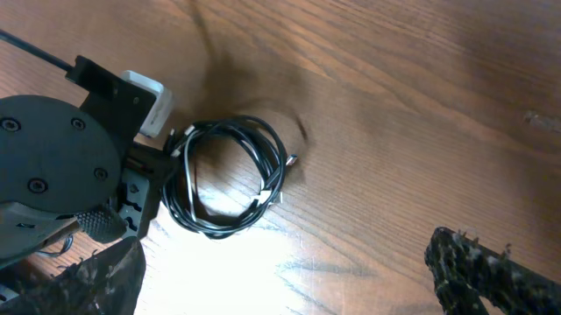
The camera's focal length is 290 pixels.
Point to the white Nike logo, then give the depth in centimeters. This image doesn't seem to have a white Nike logo in it.
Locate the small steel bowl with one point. No small steel bowl in view, so I can't say.
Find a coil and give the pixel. (210,229)
